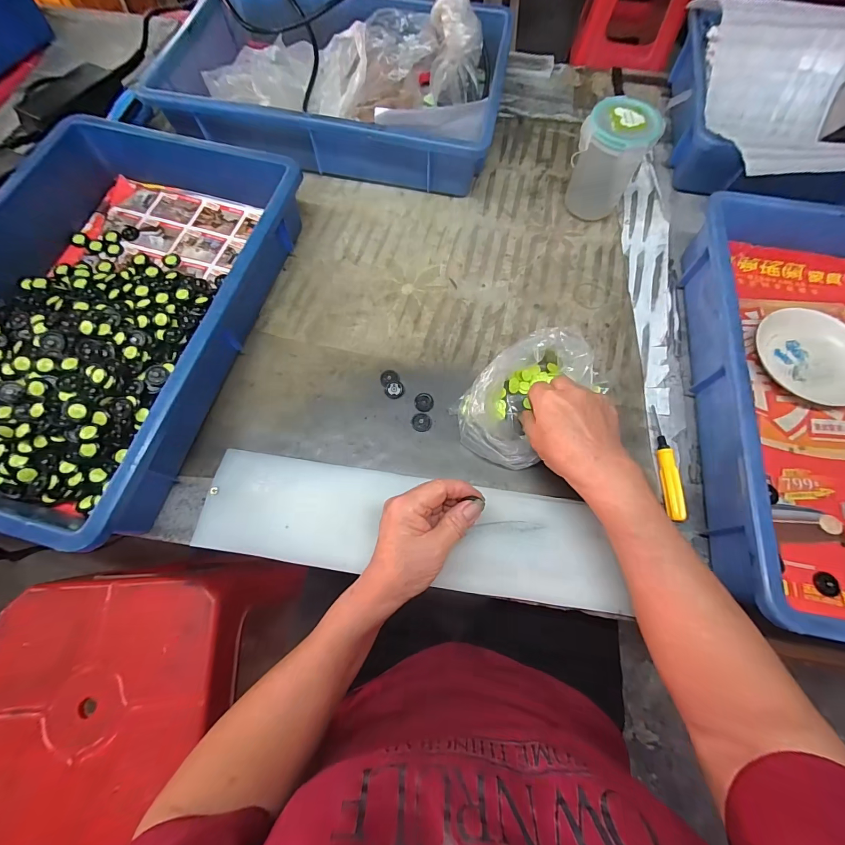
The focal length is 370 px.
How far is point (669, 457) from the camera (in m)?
0.365
